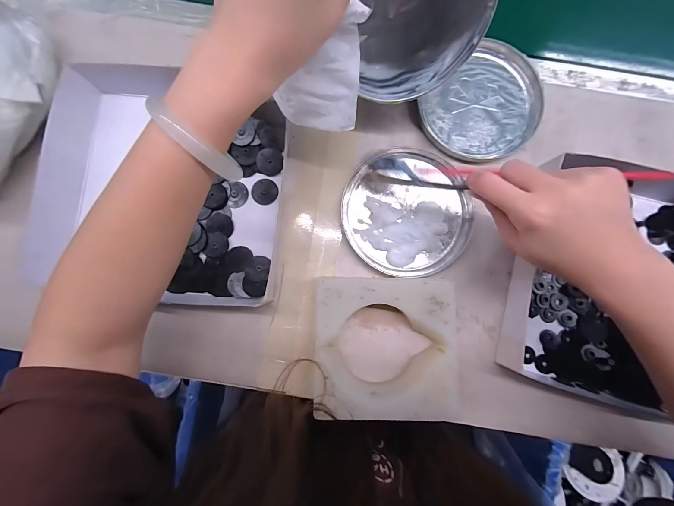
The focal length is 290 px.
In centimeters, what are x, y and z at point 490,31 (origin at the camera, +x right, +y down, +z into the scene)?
(59.6, -85.7, 110.6)

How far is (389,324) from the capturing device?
0.919 ft

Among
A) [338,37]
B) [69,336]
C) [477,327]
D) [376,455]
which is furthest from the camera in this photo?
[477,327]

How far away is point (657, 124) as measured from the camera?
11.69 inches

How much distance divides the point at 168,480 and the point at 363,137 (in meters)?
0.32

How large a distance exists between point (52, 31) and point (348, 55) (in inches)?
12.40

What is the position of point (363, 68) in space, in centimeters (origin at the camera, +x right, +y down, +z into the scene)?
(2.7, -18.1, 28.1)

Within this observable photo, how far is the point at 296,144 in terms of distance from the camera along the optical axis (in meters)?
0.30

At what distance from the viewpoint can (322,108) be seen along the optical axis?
0.23 m

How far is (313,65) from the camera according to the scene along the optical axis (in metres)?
0.22

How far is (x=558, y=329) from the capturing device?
0.28m

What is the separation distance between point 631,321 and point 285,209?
0.28 m

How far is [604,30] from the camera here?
3.617 ft

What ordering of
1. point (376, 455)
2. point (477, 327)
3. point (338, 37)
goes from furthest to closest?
point (477, 327) → point (376, 455) → point (338, 37)

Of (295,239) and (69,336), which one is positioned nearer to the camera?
(69,336)

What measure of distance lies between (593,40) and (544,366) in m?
1.53

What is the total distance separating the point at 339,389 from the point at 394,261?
0.13 m

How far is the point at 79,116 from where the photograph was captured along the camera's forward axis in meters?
0.28

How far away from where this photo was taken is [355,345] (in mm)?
279

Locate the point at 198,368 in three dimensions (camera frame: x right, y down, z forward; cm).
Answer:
(-13.4, 11.2, 27.5)

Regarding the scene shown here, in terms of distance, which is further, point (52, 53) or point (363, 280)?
point (52, 53)

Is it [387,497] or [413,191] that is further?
[413,191]

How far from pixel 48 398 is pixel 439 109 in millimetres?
381
